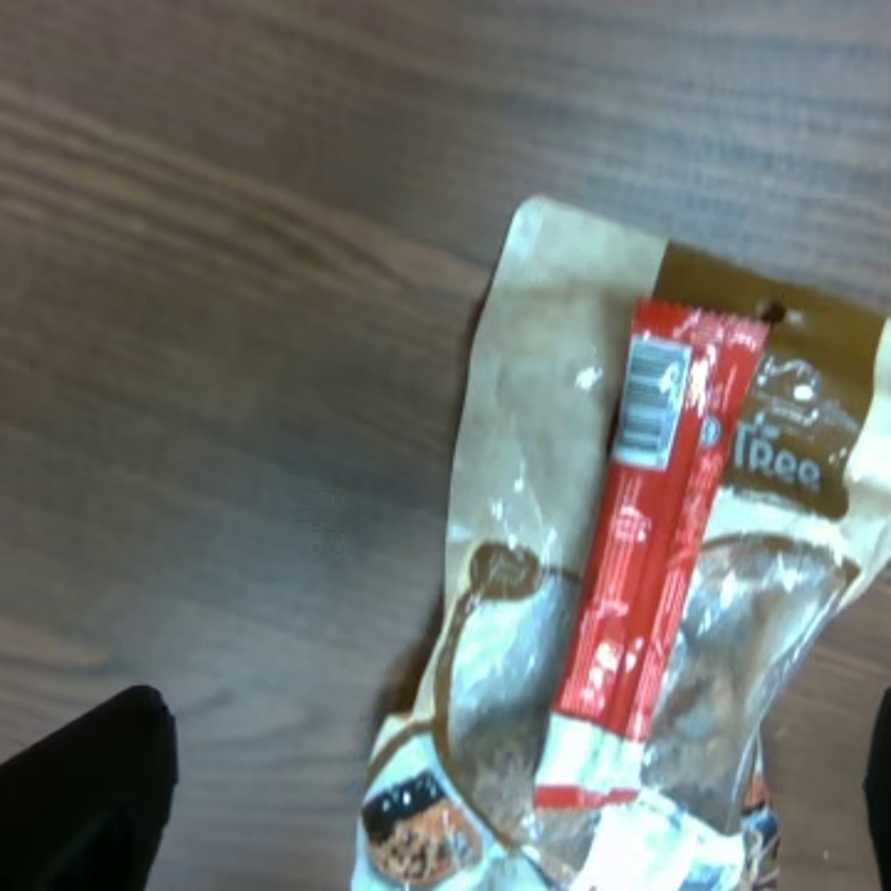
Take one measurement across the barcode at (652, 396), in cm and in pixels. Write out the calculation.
Actual size ≈ 3.4 cm
Endpoints: (640, 467), (662, 340)
Apparent size = √((662 − 640)² + (467 − 340)²) = 129 px
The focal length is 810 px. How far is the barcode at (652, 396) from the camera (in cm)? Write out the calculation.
Depth = focal length × actual size / apparent size = 810 × 3.4 / 129 = 21.3 cm
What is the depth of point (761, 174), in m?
0.227
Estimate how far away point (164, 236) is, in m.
0.228
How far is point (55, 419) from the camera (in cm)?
24.3
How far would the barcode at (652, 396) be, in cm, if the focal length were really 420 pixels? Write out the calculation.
Depth = focal length × actual size / apparent size = 420 × 3.4 / 129 = 11.1 cm
